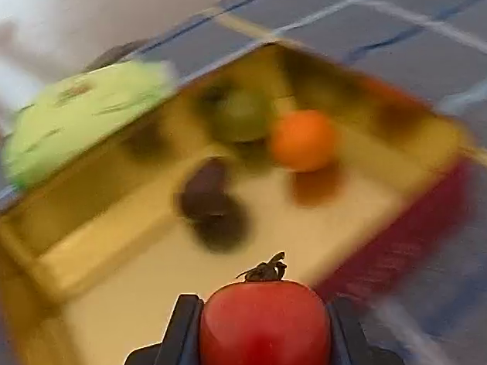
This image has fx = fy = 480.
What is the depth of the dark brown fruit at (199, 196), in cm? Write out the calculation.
Actual size ≈ 4.0 cm
Endpoints: (185, 217), (224, 160)
Apparent size = √((224 − 185)² + (217 − 160)²) = 69 px
Depth = focal length × actual size ÷ apparent size = 480 × 4.0 ÷ 69 = 27.8 cm
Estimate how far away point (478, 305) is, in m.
0.202
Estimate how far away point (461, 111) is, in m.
0.299
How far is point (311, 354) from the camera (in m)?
0.100
